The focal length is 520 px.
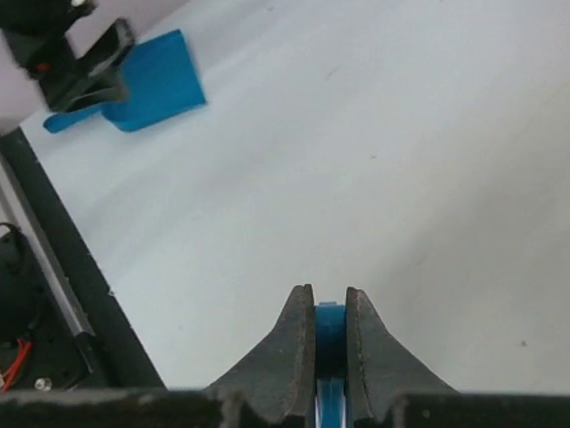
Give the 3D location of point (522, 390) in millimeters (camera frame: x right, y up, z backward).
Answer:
(173, -128, -357)

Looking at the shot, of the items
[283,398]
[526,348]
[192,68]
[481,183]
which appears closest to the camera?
[283,398]

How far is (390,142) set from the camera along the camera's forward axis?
1.625 ft

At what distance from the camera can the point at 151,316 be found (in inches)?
19.03

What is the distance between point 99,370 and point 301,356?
42.6cm

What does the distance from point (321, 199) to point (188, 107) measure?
20.3 centimetres

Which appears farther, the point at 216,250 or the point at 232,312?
the point at 216,250

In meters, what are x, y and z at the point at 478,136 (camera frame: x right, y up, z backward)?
(0.179, 0.072, -0.470)

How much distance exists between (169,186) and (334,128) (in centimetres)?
17.9

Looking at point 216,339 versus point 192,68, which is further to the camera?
point 192,68

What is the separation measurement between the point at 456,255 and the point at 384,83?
0.673 feet

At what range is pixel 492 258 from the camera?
411mm

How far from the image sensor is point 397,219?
454 mm

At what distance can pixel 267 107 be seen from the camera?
1.847ft

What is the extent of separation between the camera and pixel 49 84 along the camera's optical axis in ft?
1.420

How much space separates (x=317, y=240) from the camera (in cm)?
46.8

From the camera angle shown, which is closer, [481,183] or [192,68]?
[481,183]

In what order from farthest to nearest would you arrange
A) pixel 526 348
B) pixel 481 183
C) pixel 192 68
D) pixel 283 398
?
1. pixel 192 68
2. pixel 481 183
3. pixel 526 348
4. pixel 283 398

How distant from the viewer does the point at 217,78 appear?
608 mm

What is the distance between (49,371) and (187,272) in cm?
14.7

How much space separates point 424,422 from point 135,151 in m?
0.591

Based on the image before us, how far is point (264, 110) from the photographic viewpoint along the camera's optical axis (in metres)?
0.563

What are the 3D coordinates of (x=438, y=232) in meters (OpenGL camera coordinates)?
(0.132, -0.016, -0.437)
